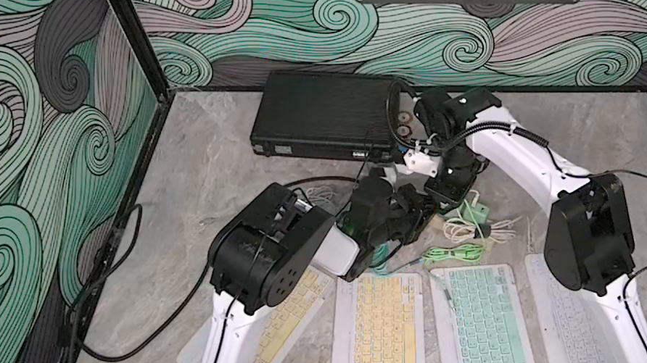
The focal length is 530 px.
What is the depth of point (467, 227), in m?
0.920
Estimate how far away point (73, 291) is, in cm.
93.8
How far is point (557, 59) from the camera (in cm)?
122.2
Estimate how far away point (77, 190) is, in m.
0.961
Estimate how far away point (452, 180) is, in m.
0.857
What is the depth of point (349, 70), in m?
1.241
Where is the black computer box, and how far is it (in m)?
(370, 106), 1.124 m
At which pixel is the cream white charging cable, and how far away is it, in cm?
(468, 231), 92.7 cm
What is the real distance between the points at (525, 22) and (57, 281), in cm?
102.4
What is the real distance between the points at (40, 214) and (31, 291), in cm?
12.1
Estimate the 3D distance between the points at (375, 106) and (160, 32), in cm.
50.5
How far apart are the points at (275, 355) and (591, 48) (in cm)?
91.3
